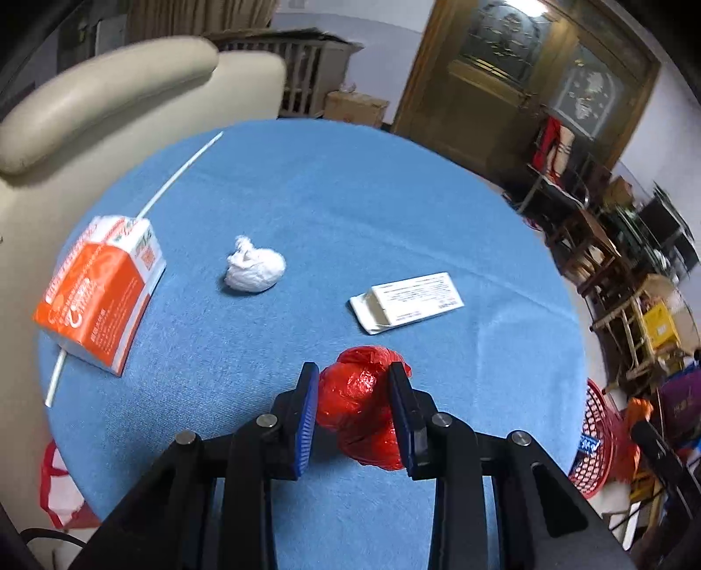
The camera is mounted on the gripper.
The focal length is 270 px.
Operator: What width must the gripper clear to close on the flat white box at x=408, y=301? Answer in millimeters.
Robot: 44 mm.
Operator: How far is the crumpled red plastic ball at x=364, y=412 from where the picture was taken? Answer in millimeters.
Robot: 110 mm.
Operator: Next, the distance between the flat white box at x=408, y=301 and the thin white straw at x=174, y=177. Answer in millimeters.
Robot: 385 mm.
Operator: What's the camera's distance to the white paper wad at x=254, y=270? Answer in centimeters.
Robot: 22.8 cm.
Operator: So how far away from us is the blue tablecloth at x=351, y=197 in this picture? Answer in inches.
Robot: 14.5 in.
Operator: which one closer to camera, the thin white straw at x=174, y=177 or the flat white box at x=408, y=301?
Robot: The flat white box.
